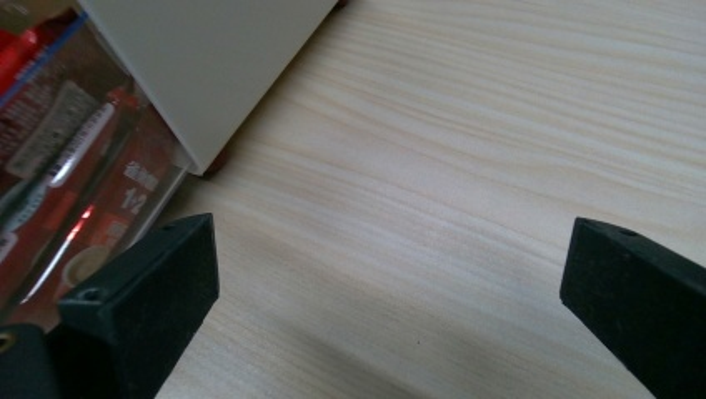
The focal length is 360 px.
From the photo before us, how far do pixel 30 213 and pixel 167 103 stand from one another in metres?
0.043

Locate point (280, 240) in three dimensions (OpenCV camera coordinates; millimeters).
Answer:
(-27, 16, 139)

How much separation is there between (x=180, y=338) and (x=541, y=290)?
0.116 m

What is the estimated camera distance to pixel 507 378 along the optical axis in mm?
114

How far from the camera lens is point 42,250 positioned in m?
0.091

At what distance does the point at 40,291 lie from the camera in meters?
0.095

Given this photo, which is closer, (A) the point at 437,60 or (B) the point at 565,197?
(B) the point at 565,197

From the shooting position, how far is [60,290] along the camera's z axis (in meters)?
0.100

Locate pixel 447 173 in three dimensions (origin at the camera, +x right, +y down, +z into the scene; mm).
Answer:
(40, -11, 151)

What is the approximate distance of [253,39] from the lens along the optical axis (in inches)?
5.13

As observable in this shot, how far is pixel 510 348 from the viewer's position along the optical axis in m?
0.118

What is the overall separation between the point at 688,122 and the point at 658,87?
0.072 feet

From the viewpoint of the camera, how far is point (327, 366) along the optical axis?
11.7 centimetres

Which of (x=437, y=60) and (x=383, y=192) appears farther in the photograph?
(x=437, y=60)

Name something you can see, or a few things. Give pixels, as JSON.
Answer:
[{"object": "clear drawer wall", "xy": [75, 192]}]

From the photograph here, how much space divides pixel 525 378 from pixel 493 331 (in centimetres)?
1.6

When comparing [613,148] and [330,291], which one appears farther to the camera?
[613,148]

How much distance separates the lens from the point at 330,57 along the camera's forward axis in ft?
0.613
